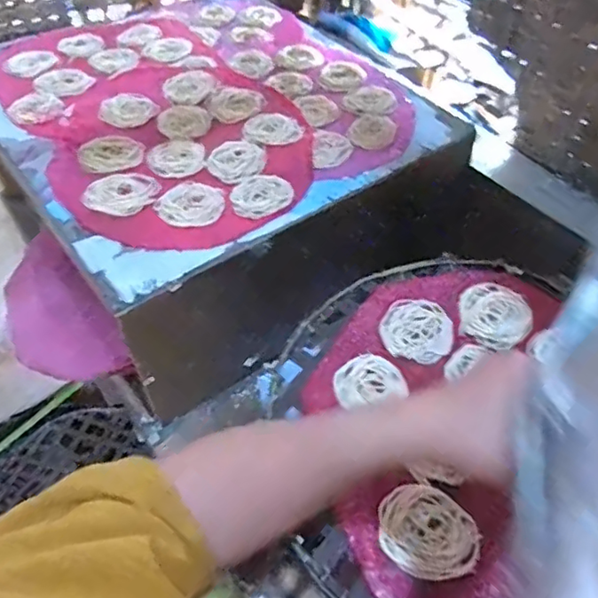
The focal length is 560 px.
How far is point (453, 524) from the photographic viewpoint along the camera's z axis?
44.6cm

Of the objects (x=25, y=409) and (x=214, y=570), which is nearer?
(x=214, y=570)

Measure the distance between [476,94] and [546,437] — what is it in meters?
0.957

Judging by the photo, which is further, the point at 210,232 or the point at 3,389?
the point at 3,389

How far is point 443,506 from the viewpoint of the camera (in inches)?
18.03

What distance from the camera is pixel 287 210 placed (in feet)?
2.130

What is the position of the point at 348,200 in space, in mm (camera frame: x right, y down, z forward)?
(59, -117, 663)

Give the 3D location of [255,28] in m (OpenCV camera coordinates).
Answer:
(-0.071, -0.448, 0.922)

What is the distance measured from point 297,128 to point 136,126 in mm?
213

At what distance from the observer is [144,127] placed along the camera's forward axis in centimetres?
75.0

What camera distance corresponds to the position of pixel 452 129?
30.21 inches

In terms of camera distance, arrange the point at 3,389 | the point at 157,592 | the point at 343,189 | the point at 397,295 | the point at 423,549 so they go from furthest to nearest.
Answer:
the point at 3,389 > the point at 343,189 > the point at 397,295 > the point at 423,549 > the point at 157,592

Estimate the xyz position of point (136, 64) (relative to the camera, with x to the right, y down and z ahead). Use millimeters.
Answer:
(-245, -357, 859)

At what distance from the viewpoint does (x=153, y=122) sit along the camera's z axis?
75.5cm

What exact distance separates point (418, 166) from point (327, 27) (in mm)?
710

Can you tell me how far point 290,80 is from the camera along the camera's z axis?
824mm

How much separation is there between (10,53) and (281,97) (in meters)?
0.431

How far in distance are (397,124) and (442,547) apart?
1.767 feet

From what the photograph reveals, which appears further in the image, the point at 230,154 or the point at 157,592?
the point at 230,154

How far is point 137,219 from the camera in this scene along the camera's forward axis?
2.094 feet

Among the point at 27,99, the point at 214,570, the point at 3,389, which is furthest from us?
the point at 3,389

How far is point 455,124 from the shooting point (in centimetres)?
77.5

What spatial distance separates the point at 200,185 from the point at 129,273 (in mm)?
147
